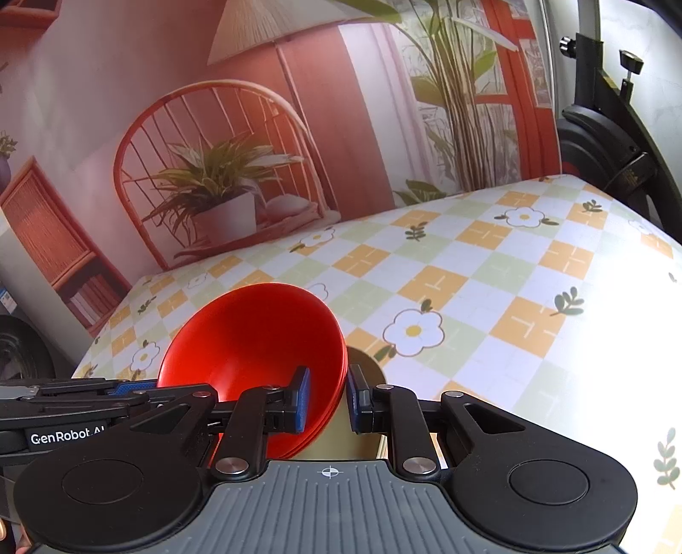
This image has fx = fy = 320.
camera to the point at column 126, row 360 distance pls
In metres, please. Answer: 0.420 metres
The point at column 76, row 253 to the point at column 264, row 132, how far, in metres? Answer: 0.550 metres
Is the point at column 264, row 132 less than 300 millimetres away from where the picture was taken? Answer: nope
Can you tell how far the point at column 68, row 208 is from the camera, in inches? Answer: 20.8 inches
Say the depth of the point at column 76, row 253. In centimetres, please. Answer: 60.7 centimetres
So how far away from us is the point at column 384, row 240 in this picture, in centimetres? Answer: 42.6 centimetres
